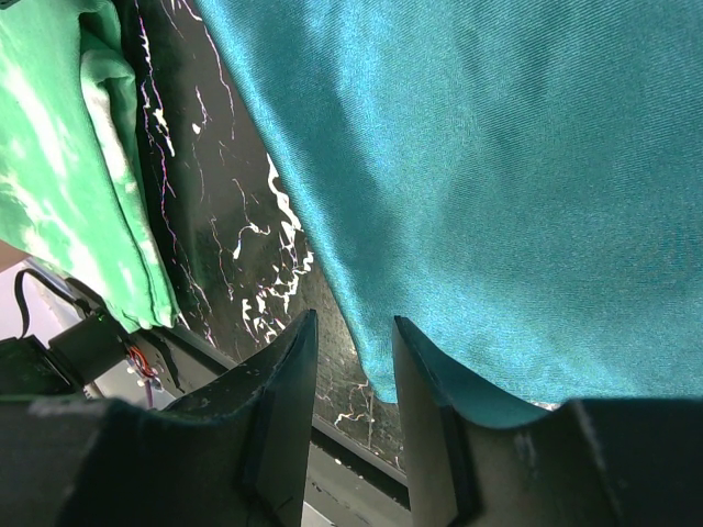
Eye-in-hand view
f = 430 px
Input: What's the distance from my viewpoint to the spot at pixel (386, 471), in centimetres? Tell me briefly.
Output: The spot at pixel (386, 471) lies at roughly 30.0 cm from the camera.
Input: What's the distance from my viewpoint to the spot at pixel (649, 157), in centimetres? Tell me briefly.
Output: The spot at pixel (649, 157) lies at roughly 10.5 cm from the camera.
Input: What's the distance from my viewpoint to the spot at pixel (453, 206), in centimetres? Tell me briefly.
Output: The spot at pixel (453, 206) lies at roughly 14.4 cm from the camera.
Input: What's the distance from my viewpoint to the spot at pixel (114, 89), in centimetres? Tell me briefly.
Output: The spot at pixel (114, 89) lies at roughly 22.2 cm from the camera.
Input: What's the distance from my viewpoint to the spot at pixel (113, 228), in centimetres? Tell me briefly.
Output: The spot at pixel (113, 228) lies at roughly 28.7 cm from the camera.
